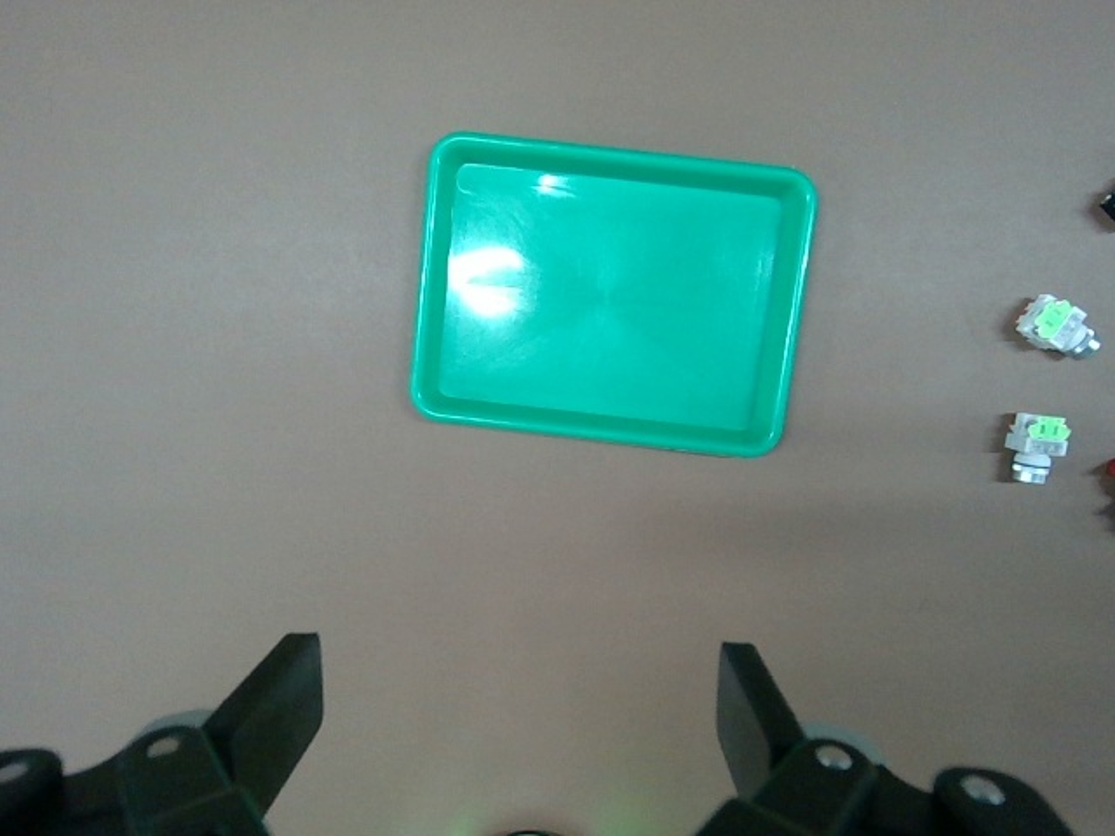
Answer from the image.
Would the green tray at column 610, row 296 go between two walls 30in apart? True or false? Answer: True.
